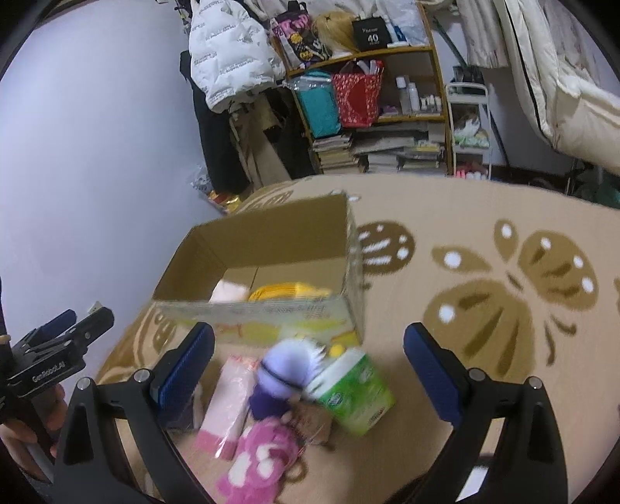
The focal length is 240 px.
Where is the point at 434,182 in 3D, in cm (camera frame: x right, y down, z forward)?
(26.6, -16.1, 44.4)

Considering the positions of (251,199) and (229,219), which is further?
(251,199)

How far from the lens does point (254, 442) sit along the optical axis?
6.44 inches

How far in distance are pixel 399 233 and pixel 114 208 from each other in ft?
3.946

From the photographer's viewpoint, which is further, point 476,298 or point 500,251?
point 500,251

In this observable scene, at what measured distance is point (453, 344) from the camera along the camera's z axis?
214 mm

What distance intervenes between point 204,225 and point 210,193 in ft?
3.191

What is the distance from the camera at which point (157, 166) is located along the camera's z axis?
3.268 ft

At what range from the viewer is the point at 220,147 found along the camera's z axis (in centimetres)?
102.6

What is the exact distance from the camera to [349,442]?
18.0 centimetres

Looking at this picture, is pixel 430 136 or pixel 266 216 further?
pixel 430 136

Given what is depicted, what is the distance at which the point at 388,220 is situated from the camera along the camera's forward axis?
1.284ft

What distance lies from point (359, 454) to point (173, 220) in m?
1.319

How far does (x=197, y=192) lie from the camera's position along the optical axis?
1230 millimetres

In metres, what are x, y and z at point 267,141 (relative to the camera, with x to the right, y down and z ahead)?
(-0.212, -0.586, 1.097)

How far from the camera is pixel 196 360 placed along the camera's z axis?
0.084 meters

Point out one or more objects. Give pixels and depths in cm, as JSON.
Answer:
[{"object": "blurry purple plush", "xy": [285, 370], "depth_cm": 20.9}]

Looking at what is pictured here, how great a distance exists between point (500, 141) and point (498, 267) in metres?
1.186
